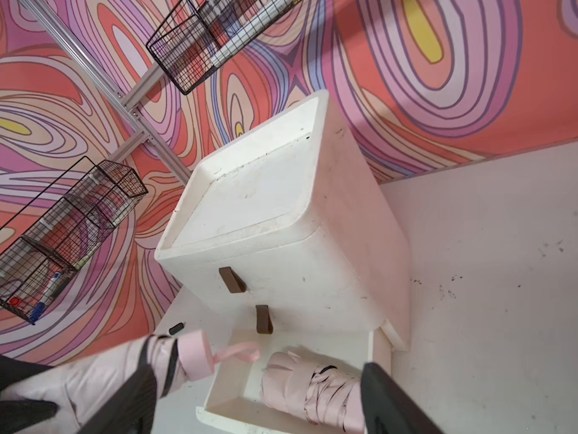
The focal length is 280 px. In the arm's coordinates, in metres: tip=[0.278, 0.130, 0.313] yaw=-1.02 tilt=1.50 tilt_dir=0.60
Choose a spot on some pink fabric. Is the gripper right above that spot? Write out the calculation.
Pink fabric: pixel (309, 390)
Where the gripper would land: below the picture
Offset right in the picture ≈ -0.102 m
Offset up in the picture ≈ 0.149 m
Picture right, in the arm's axes = (cos(yaw), sin(yaw)) = (cos(-1.02), sin(-1.02)) = (0.523, -0.852)
Picture up, in the arm's axes = (-sin(yaw), cos(yaw)) = (0.852, 0.523)
Move = offset right × picture right + offset up × picture up = -0.102 × (0.523, -0.852) + 0.149 × (0.852, 0.523) = (0.074, 0.165) m
Target = tip + move = (0.278, 0.130) + (0.074, 0.165) = (0.352, 0.295) m
Length of the move = √(0.074² + 0.165²) = 0.181 m
Lined up (within 0.02 m)? 0.181 ≥ 0.02, so no
